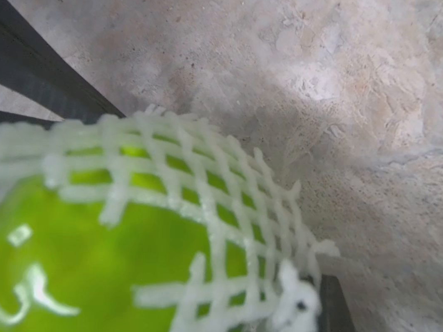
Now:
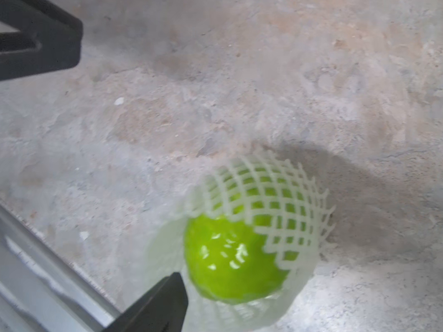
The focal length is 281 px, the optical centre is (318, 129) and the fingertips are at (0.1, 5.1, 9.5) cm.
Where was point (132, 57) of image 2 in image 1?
[73, 41]
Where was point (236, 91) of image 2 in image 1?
[170, 69]
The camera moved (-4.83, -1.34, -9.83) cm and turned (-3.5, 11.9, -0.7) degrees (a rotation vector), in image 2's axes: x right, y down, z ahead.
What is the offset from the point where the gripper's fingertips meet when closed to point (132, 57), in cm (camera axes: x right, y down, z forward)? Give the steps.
Same point in image 1: (73, 41)
Lens distortion: small
Without the rotation = (73, 41) rotated by (3.5, -11.9, 0.7) degrees = (-62, -8)
Shift in x = -62 - 132 = -194 px
Pixels from centre = -62 - 318 = -380 px
Depth = (focal length * move right - pixels from centre * move ahead) / shift = (281 * (-4.83) - (-380) * (-9.83)) / (-194) = (-1357.23 - 3735.4) / (-194) = -5092.63 / (-194) = 26.3 cm
Right of the camera ≈ -17.4 cm
Down from the camera ≈ -6.3 cm
Offset = (right, down, depth) - fingertips = (-17.4, -6.3, 26.3) - (0.1, 5.1, 9.5) = (-17.5, -11.4, 16.8) cm
If I closed now, would that point be between the fingertips? no
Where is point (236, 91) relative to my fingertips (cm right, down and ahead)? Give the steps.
Same point in image 1: (170, 69)
Lens distortion: small
Without the rotation = (170, 69) rotated by (3.5, -11.9, 0.7) degrees = (82, 38)
Shift in x = 82 - 236 = -154 px
Pixels from centre = 82 - 318 = -236 px
Depth = (focal length * move right - pixels from centre * move ahead) / shift = (281 * (-4.83) - (-236) * (-9.83)) / (-154) = (-1357.23 - 2319.88) / (-154) = -3677.11 / (-154) = 23.9 cm
Right of the camera ≈ -6.9 cm
Down from the camera ≈ -3.0 cm
Offset = (right, down, depth) - fingertips = (-6.9, -3.0, 23.9) - (0.1, 5.1, 9.5) = (-7.0, -8.1, 14.4) cm
If I closed now, would that point be between the fingertips? no
